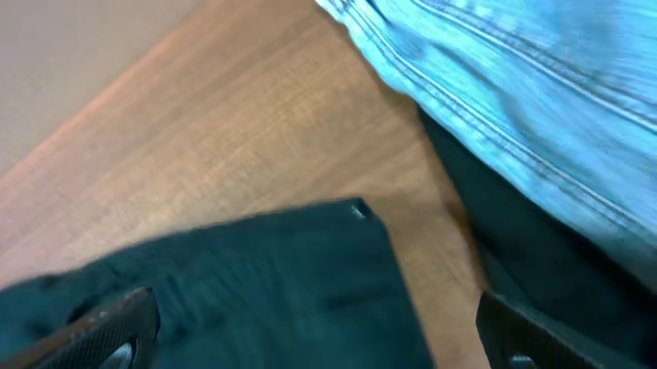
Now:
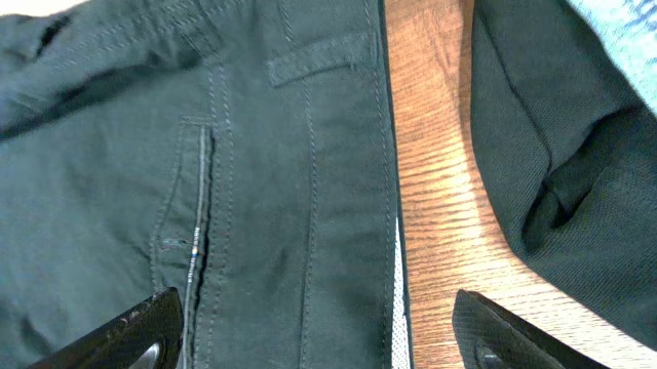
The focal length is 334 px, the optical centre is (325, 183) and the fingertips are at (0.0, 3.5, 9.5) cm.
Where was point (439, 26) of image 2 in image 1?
[446, 246]
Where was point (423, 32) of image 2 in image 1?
[432, 254]
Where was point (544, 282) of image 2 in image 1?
out of view
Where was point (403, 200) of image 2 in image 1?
out of view
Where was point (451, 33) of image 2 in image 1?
[457, 252]
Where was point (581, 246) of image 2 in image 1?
out of view
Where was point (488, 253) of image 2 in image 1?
out of view
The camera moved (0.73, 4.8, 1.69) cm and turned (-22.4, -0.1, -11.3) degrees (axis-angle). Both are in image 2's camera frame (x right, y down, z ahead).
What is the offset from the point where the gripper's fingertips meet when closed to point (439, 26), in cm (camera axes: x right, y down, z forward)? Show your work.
In image 1: (446, 246)
Lens distortion: small
Without the rotation = (446, 246) rotated by (22.4, 0.1, 11.3) degrees = (444, 137)
Parallax in y = 137 - 26 = 111 px
Pixels from centre = 137 - 183 = -46 px
Depth = (focal length * move down - pixels from centre * move ahead) / parallax = (334 * 4.8 - (-46) * 1.69) / 111 = (1603.2 - (-77.74)) / 111 = 1680.94 / 111 = 15.1 cm
Right of the camera = (x - centre x) * depth / focal length = (439 - 325) * 15.1 / 334 = 5.2 cm
Down from the camera = (y - centre y) * depth / focal length = (26 - 183) * 15.1 / 334 = -7.1 cm
From the fingertips = (right, down, depth) - fingertips = (5.2, -7.1, 15.1) - (0.0, 3.5, 9.5) = (5.2, -10.6, 5.6) cm
Would closing now pinch that exact spot? no
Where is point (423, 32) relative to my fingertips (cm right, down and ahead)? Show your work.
In image 1: (432, 254)
Lens distortion: small
Without the rotation = (432, 254) rotated by (22.4, 0.1, 11.3) degrees = (428, 142)
Parallax in y = 142 - 32 = 110 px
Pixels from centre = 142 - 183 = -41 px
Depth = (focal length * move down - pixels from centre * move ahead) / parallax = (334 * 4.8 - (-41) * 1.69) / 110 = (1603.2 - (-69.29)) / 110 = 1672.49 / 110 = 15.2 cm
Right of the camera = (x - centre x) * depth / focal length = (423 - 325) * 15.2 / 334 = 4.5 cm
Down from the camera = (y - centre y) * depth / focal length = (32 - 183) * 15.2 / 334 = -6.9 cm
From the fingertips = (right, down, depth) - fingertips = (4.5, -6.9, 15.2) - (0.0, 3.5, 9.5) = (4.5, -10.4, 5.7) cm
Would closing now pinch that exact spot? no
